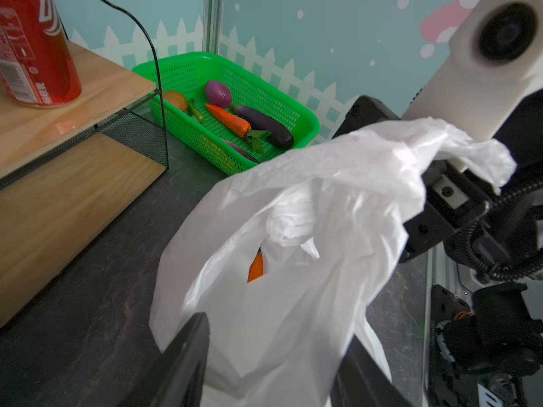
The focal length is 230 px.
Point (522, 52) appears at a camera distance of 10 cm.
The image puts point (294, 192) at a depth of 10 cm.
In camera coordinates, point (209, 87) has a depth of 56 cm.
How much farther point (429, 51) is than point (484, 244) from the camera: 22 cm.
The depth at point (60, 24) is 21 cm.
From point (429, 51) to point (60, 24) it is 56 cm.
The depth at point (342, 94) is 55 cm.
